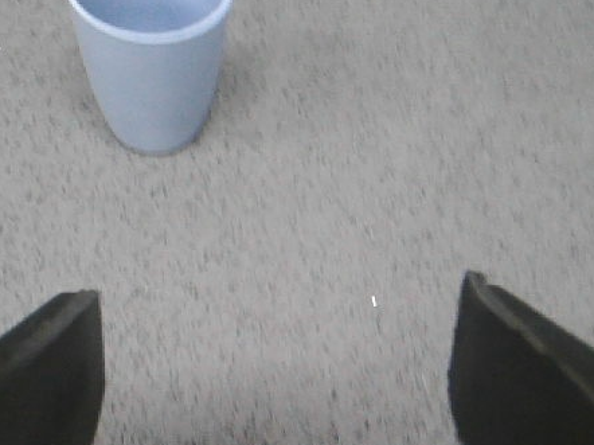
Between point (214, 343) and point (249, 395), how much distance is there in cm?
3.1

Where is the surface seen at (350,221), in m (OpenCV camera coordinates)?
(0.030, -0.001, 0.379)

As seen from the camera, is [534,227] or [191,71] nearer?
[191,71]

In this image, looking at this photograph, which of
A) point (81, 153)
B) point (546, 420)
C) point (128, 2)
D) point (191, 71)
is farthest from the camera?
point (81, 153)

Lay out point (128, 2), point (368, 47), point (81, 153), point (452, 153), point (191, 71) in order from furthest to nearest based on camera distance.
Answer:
1. point (368, 47)
2. point (452, 153)
3. point (81, 153)
4. point (128, 2)
5. point (191, 71)

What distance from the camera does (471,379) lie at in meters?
0.11

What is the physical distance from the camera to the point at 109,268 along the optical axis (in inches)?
13.44

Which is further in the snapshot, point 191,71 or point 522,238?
point 522,238

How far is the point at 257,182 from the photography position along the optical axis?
38.2 centimetres

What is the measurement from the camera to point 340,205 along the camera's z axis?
1.257 ft

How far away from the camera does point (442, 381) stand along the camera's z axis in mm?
340

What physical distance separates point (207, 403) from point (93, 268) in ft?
0.30

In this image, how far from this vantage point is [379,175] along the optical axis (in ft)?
1.31

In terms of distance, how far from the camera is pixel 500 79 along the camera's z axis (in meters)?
0.46

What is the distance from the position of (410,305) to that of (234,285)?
0.10 m

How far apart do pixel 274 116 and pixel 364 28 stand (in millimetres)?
107

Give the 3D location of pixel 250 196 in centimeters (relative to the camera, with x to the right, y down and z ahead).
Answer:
(-2.7, -1.5, 37.6)

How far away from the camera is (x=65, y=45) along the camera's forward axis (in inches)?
16.18

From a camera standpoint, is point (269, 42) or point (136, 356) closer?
point (136, 356)

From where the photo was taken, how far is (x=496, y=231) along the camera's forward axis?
0.39m

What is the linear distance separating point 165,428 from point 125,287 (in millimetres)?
73

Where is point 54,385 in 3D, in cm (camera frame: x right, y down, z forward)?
(-3.4, 2.3, 9.4)
